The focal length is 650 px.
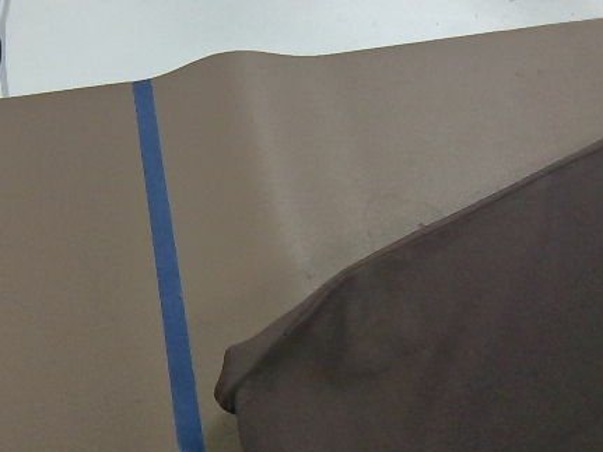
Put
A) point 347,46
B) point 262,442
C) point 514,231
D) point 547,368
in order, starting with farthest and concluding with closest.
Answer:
point 347,46 > point 514,231 > point 547,368 > point 262,442

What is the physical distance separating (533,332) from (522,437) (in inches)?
1.86

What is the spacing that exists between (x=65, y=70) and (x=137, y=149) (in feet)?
0.68

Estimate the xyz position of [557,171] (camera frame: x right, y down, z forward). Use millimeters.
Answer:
(129, -27, 332)

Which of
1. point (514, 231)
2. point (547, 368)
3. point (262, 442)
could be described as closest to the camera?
point (262, 442)

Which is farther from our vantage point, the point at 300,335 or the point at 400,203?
the point at 400,203

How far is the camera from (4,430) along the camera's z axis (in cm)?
25.5

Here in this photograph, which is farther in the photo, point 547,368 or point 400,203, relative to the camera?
point 400,203

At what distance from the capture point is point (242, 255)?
30.0cm

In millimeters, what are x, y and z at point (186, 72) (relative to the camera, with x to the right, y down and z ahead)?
(-62, -84, 356)

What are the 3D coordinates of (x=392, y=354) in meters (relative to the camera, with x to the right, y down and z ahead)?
(0.039, 0.055, 0.277)

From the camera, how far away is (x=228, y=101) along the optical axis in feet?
1.14

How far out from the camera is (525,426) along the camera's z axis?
0.865 feet

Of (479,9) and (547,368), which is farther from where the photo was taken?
(479,9)

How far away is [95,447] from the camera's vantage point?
0.830ft

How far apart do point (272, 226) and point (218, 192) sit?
3.2cm

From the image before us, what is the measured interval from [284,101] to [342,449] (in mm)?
183

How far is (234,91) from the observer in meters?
0.35

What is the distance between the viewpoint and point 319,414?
26.3 cm

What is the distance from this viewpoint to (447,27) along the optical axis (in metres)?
0.54

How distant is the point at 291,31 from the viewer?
0.53m

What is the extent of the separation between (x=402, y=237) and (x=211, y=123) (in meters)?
0.12

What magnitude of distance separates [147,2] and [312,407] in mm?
397
